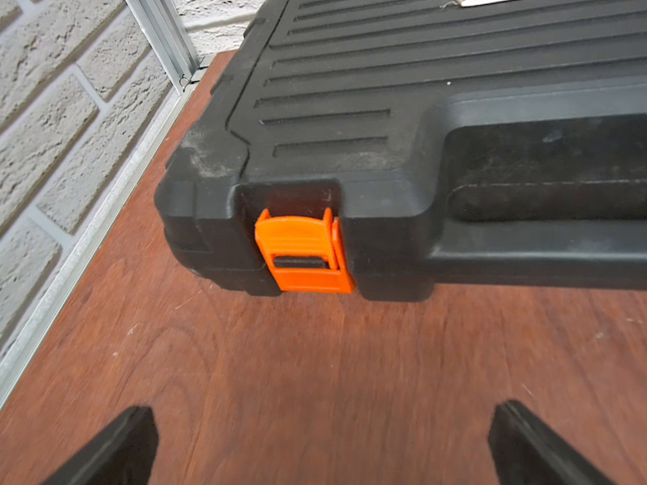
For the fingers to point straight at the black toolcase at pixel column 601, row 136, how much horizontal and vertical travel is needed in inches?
4.1 in to the right, 2.0 in up
